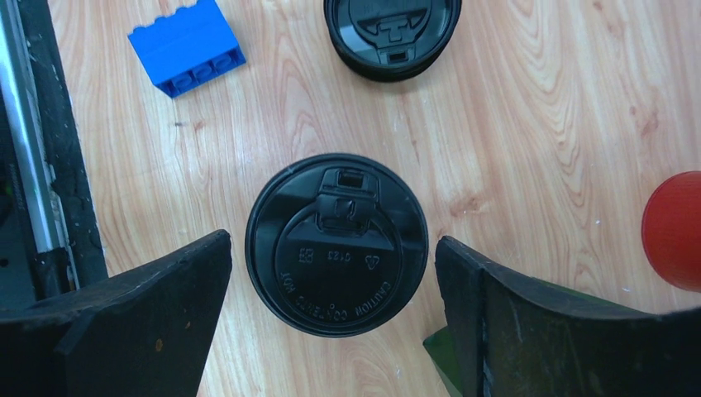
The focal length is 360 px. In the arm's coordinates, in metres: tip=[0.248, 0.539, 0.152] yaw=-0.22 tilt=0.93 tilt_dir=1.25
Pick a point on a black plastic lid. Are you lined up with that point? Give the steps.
Black plastic lid: pixel (336, 236)
Going straight down, the gripper lands at: (330, 237)
Error right in the picture ≈ 0.003 m
Error up in the picture ≈ 0.001 m
Picture right, in the arm's axes = (cos(yaw), sin(yaw)) = (cos(-0.22), sin(-0.22)) = (0.976, -0.218)
Picture up, in the arm's axes = (-sin(yaw), cos(yaw)) = (0.218, 0.976)
Move = error right * picture right + error up * picture up = 0.003 * (0.976, -0.218) + 0.001 * (0.218, 0.976) = (0.003, 0.000) m
Target = tip + move = (0.248, 0.539) + (0.003, 0.000) = (0.251, 0.539) m
Length of the move = sqrt(0.003^2 + 0.000^2) = 0.003 m
Lined up (within 0.02 m)? 0.003 < 0.02, so yes
